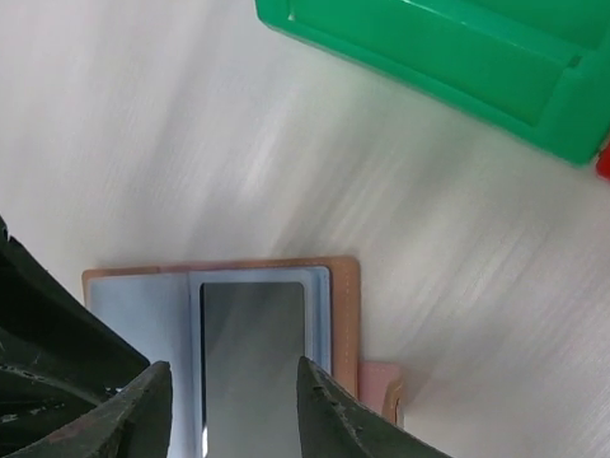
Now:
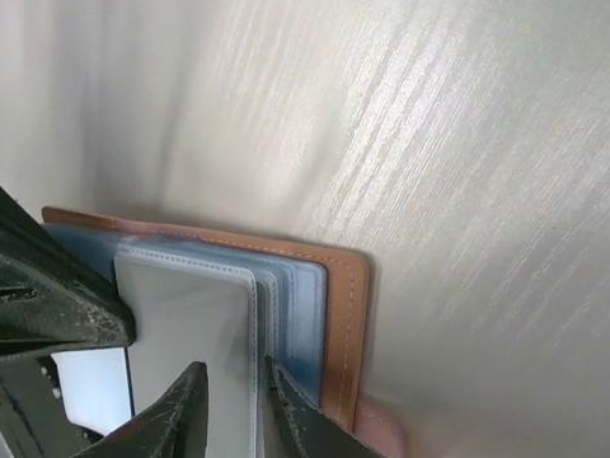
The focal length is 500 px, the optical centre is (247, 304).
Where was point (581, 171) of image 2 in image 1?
[429, 273]
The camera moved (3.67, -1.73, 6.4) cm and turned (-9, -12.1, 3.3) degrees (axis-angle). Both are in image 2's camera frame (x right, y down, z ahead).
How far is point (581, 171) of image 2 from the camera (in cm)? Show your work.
Same point in image 1: (429, 273)
Lens distortion: small
Corrected for the turn = (429, 273) rotated by (9, 12.1, -3.3) degrees = (563, 169)
Disparity in x = 563 − 581 = -18 px
Pixels from centre = 563 − 247 = 316 px
Depth = (focal length × move right − pixels from centre × move ahead) / disparity = (500 × 3.67 − 316 × 6.4) / (-18) = (1835 − 2022.4) / (-18) = -187.4 / (-18) = 10.4 cm
